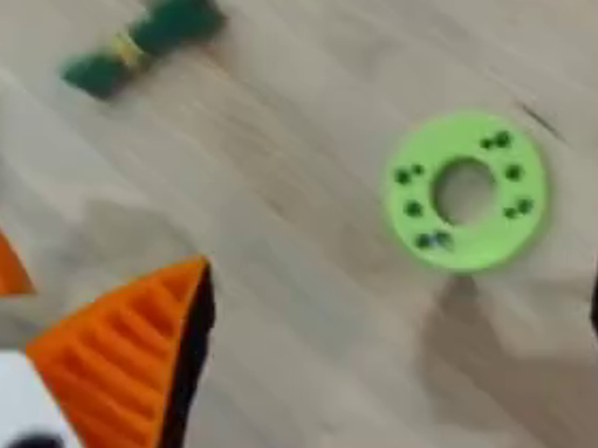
Prompt: I'd like the distance from the camera to pixel x=219, y=341.
Response: approximately 48.3 centimetres

Prompt: i need the depth for pixel x=219, y=367
Response: approximately 48.2 centimetres

Prompt: How far into the scene is pixel x=401, y=56, counting from the camera?
Response: approximately 45.4 centimetres

Prompt: Distance between pixel x=326, y=307 and pixel x=539, y=316 please
Response: approximately 12.3 centimetres

Prompt: Length of the straight line joining pixel x=219, y=367 and pixel x=461, y=73?
Response: approximately 22.6 centimetres

Prompt: What is the direct line distance between pixel x=314, y=133 and pixel x=219, y=341?
Response: approximately 13.8 centimetres

